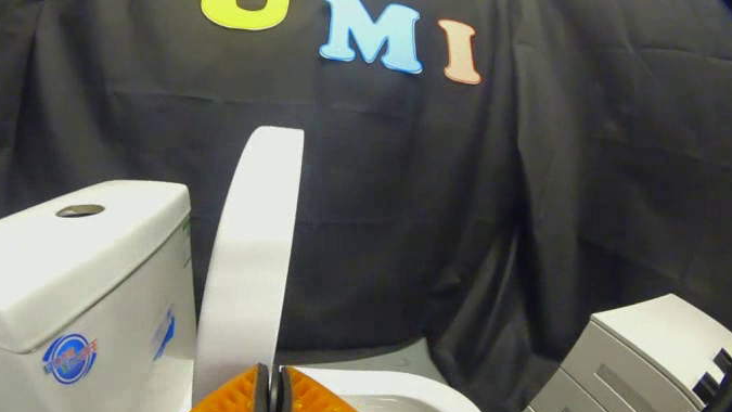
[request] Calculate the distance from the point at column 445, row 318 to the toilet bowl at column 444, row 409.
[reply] 1.01 meters
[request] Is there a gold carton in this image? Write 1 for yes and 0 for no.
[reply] 0
